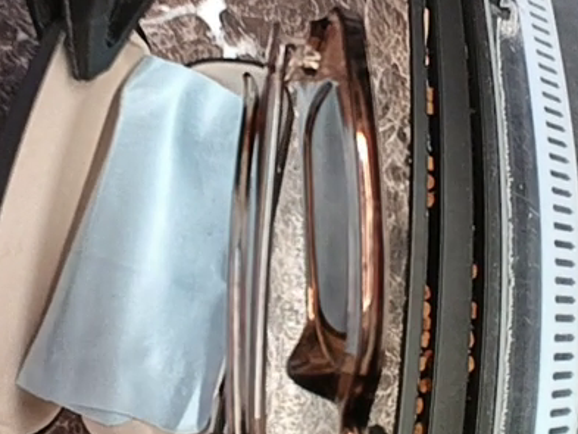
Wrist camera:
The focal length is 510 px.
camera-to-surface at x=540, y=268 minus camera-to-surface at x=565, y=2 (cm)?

Approximately -6.8 cm

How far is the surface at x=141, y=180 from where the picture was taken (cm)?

Approximately 18.2 cm

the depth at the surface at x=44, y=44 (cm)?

Approximately 13.7 cm

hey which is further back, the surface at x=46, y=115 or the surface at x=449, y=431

The surface at x=449, y=431

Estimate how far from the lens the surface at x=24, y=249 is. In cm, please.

Approximately 14.3 cm

